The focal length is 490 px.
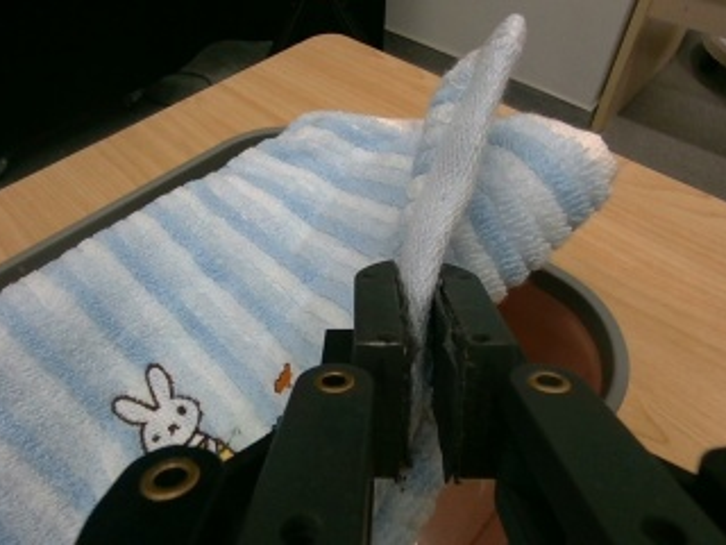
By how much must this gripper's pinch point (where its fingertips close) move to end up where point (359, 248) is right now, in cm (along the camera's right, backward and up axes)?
(-1.2, -4.7, 1.4)

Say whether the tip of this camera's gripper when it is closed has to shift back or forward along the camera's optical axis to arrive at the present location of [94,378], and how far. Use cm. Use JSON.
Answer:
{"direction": "forward", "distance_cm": 1.8}

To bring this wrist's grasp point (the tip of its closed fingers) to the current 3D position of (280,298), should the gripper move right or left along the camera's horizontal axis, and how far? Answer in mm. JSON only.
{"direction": "left", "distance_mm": 37}

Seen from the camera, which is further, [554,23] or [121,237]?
[554,23]

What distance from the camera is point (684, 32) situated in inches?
58.96

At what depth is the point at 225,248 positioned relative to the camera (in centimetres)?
16.9

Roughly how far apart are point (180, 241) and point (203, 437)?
0.248ft

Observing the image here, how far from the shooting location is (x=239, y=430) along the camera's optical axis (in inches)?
4.68

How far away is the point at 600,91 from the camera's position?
4.098ft

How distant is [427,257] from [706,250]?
0.926 feet

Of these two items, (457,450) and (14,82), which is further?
(14,82)

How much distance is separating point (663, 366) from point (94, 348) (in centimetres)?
25.5

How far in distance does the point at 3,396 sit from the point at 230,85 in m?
0.369

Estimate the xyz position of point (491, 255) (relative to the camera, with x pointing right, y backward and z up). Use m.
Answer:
(0.034, -0.129, 0.004)

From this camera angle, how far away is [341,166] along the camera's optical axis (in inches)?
7.51

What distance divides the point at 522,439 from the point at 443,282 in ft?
0.126

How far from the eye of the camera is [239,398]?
0.127 m

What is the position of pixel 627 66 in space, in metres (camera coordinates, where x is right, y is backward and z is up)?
(0.654, -1.199, 0.508)

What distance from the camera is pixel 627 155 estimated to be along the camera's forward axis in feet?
4.133

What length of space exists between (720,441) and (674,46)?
1698 mm

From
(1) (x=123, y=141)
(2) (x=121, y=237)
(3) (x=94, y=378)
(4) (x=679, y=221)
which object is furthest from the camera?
(1) (x=123, y=141)

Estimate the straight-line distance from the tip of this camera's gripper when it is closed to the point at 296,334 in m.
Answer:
0.044

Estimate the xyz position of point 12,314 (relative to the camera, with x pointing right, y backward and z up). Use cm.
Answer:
(-9.5, -13.5, -1.1)

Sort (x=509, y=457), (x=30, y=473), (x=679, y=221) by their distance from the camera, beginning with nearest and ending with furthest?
(x=509, y=457) → (x=30, y=473) → (x=679, y=221)

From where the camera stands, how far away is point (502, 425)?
0.237 ft

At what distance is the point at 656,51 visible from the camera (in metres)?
1.347

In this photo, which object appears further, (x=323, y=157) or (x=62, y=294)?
(x=323, y=157)
